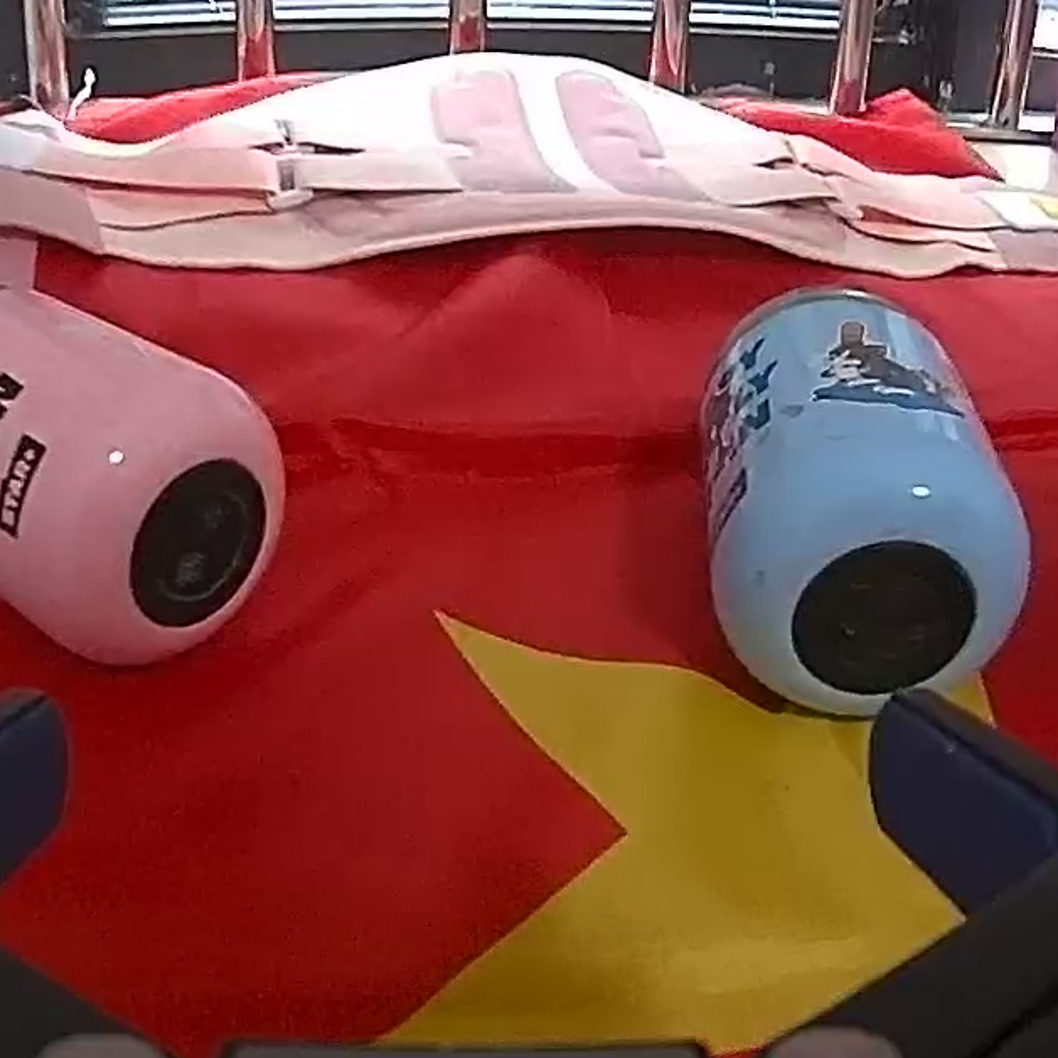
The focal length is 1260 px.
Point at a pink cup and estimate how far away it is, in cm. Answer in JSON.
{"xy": [101, 479], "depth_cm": 28.9}
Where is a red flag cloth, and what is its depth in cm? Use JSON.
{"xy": [475, 777], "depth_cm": 29.5}
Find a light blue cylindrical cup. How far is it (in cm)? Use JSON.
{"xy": [868, 541], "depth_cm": 28.3}
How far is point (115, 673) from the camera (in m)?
0.32
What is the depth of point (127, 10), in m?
0.81
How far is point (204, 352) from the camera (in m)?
0.47
